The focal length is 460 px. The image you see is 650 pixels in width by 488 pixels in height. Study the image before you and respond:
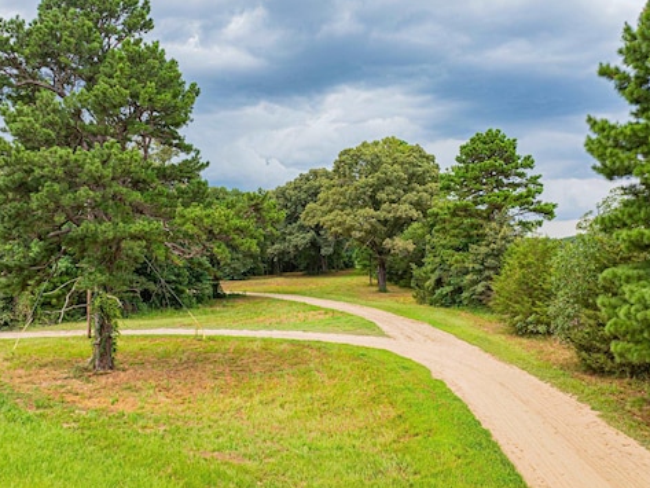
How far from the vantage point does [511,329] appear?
17.2 m

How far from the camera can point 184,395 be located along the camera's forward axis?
956cm

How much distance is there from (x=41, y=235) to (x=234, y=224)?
4.70 metres

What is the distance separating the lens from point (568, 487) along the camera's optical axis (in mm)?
5934

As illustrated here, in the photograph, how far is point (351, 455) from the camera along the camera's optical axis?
6.54 m

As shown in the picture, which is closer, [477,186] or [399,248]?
[477,186]

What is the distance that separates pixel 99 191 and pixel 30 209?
174cm

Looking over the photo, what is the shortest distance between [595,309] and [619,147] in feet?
15.8

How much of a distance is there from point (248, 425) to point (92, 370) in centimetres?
584

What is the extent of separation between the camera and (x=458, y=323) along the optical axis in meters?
18.8

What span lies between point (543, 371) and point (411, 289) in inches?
983

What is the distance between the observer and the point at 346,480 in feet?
18.8

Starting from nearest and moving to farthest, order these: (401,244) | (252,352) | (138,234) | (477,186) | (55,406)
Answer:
(55,406), (138,234), (252,352), (477,186), (401,244)

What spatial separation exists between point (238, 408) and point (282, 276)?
43.7m

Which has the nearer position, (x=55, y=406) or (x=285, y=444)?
(x=285, y=444)

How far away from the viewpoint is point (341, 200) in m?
32.6

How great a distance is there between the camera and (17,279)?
1076 centimetres

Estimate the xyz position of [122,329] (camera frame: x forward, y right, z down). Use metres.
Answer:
(18.97, -8.52, 3.59)

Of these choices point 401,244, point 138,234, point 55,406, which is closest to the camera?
point 55,406

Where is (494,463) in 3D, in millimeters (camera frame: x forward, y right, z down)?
(6439, 2296, 3001)

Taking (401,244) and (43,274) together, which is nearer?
(43,274)

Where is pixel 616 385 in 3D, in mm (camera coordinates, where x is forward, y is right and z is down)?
(10357, 6276, 3061)

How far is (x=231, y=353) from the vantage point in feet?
45.1
